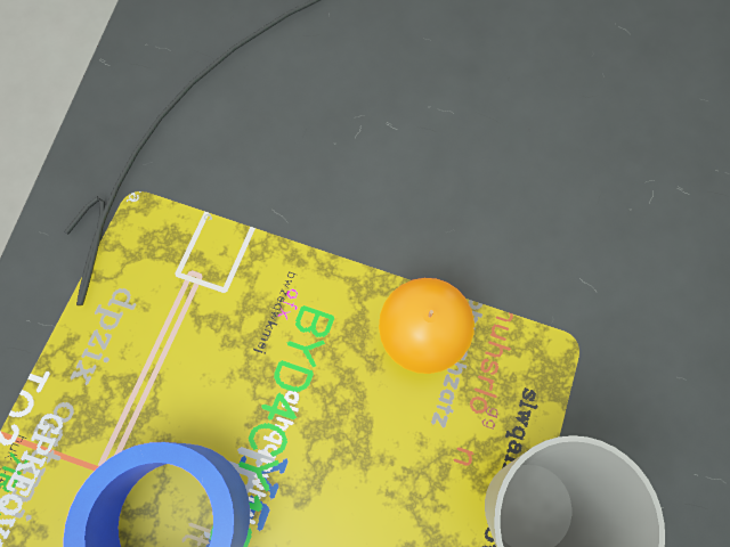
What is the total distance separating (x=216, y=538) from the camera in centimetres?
36.6

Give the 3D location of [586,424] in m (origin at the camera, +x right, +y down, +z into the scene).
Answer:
(0.164, 0.112, 0.426)

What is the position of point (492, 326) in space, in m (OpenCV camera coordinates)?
(0.098, 0.041, 0.448)

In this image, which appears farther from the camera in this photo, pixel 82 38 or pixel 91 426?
pixel 82 38

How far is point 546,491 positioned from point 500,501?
11.9 centimetres

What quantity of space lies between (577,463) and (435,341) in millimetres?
118

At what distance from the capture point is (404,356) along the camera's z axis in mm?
396

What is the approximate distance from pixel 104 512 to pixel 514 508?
10.69 inches

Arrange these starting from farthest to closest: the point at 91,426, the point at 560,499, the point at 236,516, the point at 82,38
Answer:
the point at 82,38 → the point at 91,426 → the point at 560,499 → the point at 236,516

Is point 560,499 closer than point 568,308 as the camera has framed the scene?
Yes

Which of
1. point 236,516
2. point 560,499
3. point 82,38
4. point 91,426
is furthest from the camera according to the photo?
point 82,38

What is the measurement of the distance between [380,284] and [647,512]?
0.239 m

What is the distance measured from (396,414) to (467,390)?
0.055 m

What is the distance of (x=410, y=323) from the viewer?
38.9 centimetres

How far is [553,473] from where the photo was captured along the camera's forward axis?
412mm

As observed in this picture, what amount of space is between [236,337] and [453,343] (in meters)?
0.166

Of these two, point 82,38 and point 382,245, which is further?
point 82,38

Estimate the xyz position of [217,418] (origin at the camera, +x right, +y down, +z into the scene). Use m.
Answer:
(-0.105, 0.104, 0.434)

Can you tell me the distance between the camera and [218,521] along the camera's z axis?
369mm

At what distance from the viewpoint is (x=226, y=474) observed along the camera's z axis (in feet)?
1.277

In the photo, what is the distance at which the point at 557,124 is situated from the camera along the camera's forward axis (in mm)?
499

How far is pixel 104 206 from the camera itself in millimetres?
482

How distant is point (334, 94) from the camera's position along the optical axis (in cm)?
51.2
